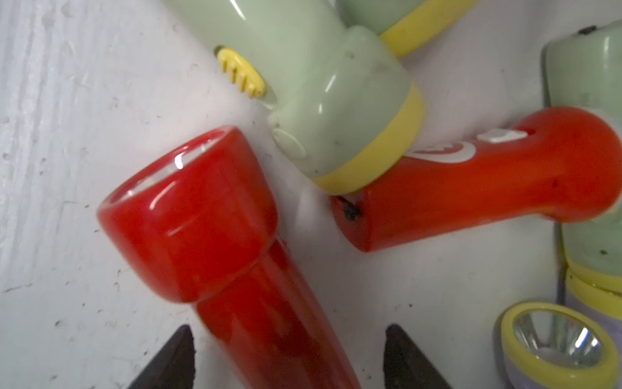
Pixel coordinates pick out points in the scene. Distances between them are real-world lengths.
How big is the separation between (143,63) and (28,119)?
1.53 inches

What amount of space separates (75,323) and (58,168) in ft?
0.173

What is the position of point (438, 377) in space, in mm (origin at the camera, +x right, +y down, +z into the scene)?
(30, 41, 79)

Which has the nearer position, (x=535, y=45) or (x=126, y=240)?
(x=126, y=240)

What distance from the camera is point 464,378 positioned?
189 mm

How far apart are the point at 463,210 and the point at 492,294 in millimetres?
98

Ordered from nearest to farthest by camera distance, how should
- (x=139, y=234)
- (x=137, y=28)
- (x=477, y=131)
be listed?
1. (x=139, y=234)
2. (x=137, y=28)
3. (x=477, y=131)

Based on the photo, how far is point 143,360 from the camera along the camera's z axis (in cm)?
11.9

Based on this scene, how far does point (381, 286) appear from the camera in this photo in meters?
0.154

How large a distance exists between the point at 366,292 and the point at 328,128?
0.094 m

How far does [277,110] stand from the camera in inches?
3.43

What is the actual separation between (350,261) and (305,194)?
3.8cm

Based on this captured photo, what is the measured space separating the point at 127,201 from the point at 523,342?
19.5 centimetres

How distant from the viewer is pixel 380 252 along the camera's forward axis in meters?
0.149

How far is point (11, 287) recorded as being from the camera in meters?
0.097

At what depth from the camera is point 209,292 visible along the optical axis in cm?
8.1

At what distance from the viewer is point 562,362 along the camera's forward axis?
15.7 centimetres

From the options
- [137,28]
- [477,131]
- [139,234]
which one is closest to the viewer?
[139,234]

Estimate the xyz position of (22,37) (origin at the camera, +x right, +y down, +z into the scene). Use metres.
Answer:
(-0.089, -0.045, 0.084)

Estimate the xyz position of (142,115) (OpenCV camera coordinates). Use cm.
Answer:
(-5.9, -2.6, 10.0)

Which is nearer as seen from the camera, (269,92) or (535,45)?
(269,92)

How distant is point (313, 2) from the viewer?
7.7cm

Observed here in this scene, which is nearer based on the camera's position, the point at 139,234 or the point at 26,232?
the point at 139,234
